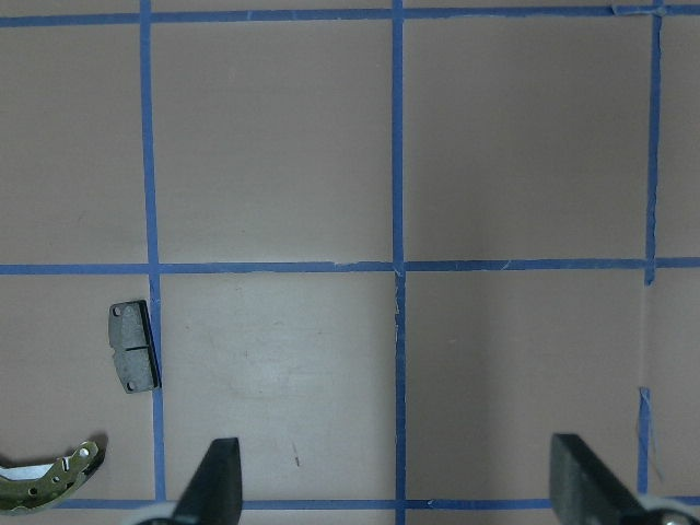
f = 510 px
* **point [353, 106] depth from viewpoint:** 0.48 m
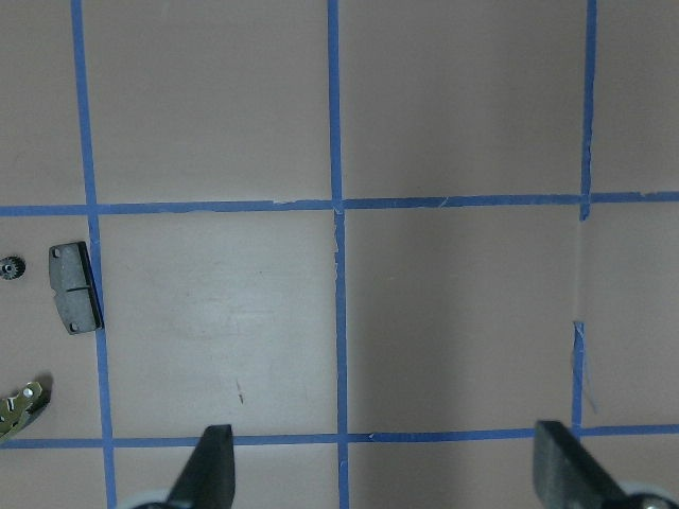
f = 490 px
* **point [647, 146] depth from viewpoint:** 0.48 m
